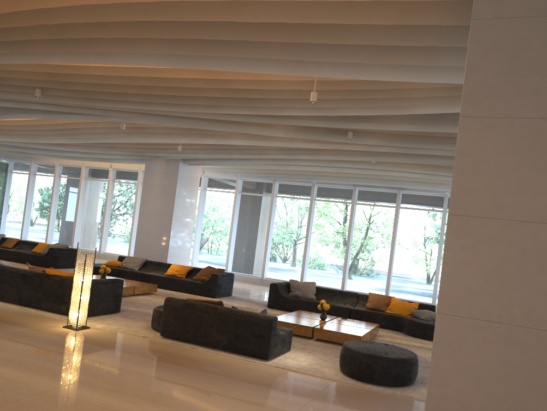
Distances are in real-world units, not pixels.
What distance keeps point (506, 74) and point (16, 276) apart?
767 cm

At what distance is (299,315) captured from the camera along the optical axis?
8.91 m

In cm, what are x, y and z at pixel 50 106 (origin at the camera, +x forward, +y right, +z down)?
(958, -429, -189)

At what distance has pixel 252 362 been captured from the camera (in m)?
6.03

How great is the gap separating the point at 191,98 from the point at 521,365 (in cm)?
651

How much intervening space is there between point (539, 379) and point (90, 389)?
12.2 feet

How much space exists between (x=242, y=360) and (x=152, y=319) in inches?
73.9

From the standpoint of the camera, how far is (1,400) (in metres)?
3.96

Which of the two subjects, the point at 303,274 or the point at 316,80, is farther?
the point at 303,274

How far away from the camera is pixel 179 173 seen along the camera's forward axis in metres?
14.9

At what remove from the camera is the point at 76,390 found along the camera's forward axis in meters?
4.37

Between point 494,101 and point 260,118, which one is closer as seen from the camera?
point 494,101

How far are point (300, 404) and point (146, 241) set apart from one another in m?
11.2

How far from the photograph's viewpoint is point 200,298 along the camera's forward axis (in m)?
11.1

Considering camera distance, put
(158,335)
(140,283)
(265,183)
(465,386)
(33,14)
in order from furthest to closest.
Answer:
(265,183)
(140,283)
(158,335)
(33,14)
(465,386)

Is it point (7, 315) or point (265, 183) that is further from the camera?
point (265, 183)

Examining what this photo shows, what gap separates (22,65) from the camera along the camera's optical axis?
833 centimetres

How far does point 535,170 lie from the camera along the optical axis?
2866 mm

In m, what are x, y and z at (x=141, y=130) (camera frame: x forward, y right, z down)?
(11.53, -3.08, -1.75)

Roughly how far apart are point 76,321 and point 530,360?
5.83 meters

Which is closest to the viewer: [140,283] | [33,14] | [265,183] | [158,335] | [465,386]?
[465,386]

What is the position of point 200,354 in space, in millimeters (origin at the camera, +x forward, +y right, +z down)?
(6136, -933, 1904)

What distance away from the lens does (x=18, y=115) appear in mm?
10958
